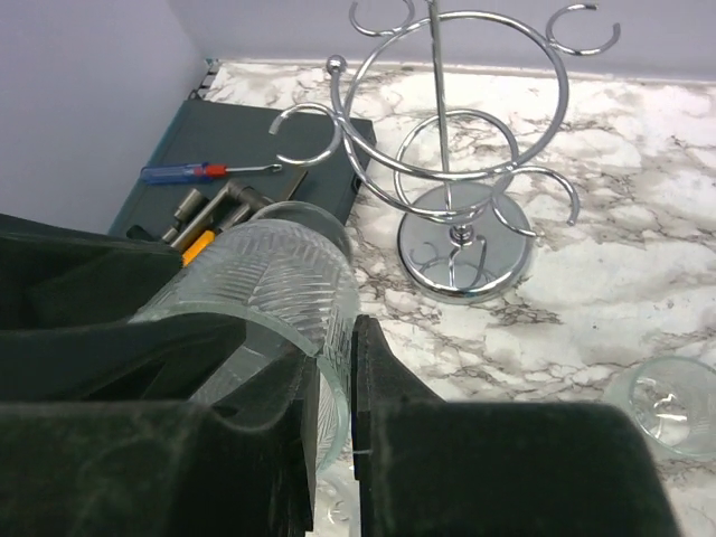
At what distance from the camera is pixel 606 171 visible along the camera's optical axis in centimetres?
49.8

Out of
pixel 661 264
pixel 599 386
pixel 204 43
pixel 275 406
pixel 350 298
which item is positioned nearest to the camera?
pixel 275 406

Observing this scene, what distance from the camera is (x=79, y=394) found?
8.8cm

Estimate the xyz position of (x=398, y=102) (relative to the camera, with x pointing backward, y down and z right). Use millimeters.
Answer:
(-601, -233, 51)

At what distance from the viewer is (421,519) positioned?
2.8 cm

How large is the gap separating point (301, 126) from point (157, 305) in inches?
18.83

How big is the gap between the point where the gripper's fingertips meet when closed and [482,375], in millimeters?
327

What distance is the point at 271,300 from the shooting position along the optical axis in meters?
0.126

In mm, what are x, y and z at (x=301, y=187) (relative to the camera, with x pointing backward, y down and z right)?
(-519, -100, -71)

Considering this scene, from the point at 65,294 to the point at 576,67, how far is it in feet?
2.061

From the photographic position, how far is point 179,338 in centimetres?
11.3

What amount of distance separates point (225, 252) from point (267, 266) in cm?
1.7

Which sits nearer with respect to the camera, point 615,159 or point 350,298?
point 350,298

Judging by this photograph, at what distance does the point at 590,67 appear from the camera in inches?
21.85

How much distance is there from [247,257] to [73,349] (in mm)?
62

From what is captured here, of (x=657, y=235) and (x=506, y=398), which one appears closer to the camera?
(x=506, y=398)

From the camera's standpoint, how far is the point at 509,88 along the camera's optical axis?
0.572 meters

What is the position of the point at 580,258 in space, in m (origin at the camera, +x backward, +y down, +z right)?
(-0.464, -0.014, 0.233)

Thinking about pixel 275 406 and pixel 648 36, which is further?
pixel 648 36

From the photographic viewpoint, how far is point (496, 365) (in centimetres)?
43.9

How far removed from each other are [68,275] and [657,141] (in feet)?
1.926

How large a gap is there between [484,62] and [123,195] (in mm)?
549

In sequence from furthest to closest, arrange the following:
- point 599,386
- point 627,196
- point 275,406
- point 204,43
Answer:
point 204,43 → point 627,196 → point 599,386 → point 275,406

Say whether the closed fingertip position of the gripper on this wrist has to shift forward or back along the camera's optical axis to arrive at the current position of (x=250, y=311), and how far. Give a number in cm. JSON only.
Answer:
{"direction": "back", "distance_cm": 2.9}

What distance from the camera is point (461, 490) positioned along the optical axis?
1.15 inches

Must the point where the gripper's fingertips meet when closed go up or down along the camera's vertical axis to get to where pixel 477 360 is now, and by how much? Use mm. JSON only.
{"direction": "down", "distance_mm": 71}

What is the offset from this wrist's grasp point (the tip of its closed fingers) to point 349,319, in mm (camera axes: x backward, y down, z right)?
(10, -4, 2)
